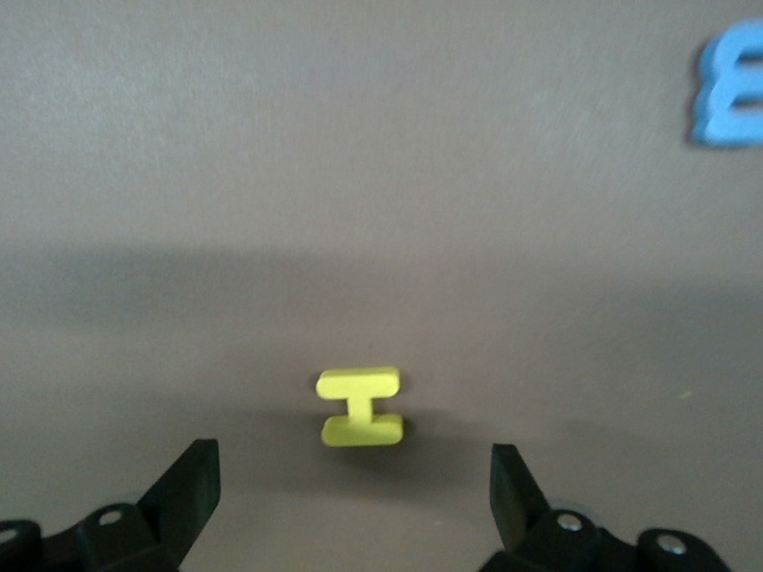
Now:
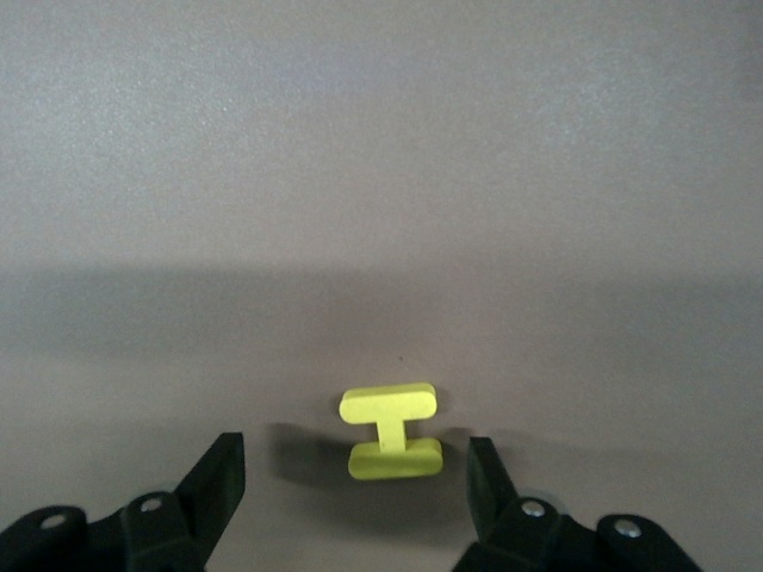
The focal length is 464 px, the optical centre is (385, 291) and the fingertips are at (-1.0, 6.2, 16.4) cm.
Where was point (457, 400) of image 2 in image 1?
[418, 383]
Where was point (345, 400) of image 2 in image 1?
[321, 379]
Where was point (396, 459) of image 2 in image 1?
[363, 430]
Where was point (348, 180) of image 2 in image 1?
[343, 174]
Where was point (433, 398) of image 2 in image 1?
[396, 380]
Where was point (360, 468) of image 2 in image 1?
[332, 437]
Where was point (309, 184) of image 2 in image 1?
[302, 180]
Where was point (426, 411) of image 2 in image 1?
[389, 391]
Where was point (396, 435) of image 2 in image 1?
[363, 409]
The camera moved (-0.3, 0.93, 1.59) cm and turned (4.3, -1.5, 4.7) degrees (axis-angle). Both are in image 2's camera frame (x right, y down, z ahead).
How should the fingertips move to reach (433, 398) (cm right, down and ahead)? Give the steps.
Match in image 1: (396, 380)
Lens distortion: small
With the camera's turn undone = (396, 380) rotated by (-4.3, 1.5, -4.7) degrees = (417, 415)
Disparity in y = 415 − 398 = 17 px
Pixels from centre = 415 − 291 = 124 px
Depth = (focal length × move down − pixels from centre × move ahead) ÷ disparity = (464 × 0.93 − 124 × 1.59) ÷ 17 = (431.52 − 197.16) ÷ 17 = 234.36 ÷ 17 = 13.8 cm
Right of the camera = (x − centre x) × depth ÷ focal length = (433 − 385) × 13.8 ÷ 464 = 1.4 cm
Down from the camera = (y − centre y) × depth ÷ focal length = (398 − 291) × 13.8 ÷ 464 = 3.2 cm
From the fingertips = (right, down, depth) − fingertips = (1.4, 3.2, 13.8) − (-1.0, 6.2, 16.4) = (2.4, -3.0, -2.6) cm
Between the fingers? no
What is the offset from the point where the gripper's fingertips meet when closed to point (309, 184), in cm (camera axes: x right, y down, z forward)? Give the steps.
Match in image 1: (302, 180)
Lens distortion: small
With the camera's turn undone = (302, 180) rotated by (-4.3, 1.5, -4.7) degrees = (308, 223)
Disparity in y = 223 − 184 = 39 px
Pixels from centre = 223 − 291 = -68 px
Depth = (focal length × move down − pixels from centre × move ahead) ÷ disparity = (464 × 0.93 − (-68) × 1.59) ÷ 39 = (431.52 − (-108.12)) ÷ 39 = 539.64 ÷ 39 = 13.8 cm
Right of the camera = (x − centre x) × depth ÷ focal length = (309 − 385) × 13.8 ÷ 464 = -2.3 cm
Down from the camera = (y − centre y) × depth ÷ focal length = (184 − 291) × 13.8 ÷ 464 = -3.2 cm
From the fingertips = (right, down, depth) − fingertips = (-2.3, -3.2, 13.8) − (-1.0, 6.2, 16.4) = (-1.3, -9.4, -2.6) cm
Between the fingers? no
